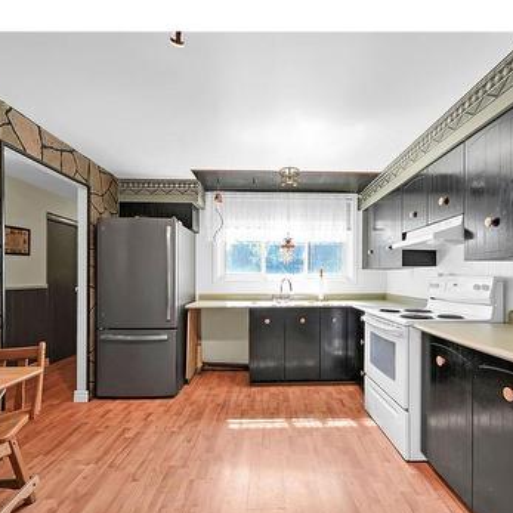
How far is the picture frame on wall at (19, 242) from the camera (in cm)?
376.4
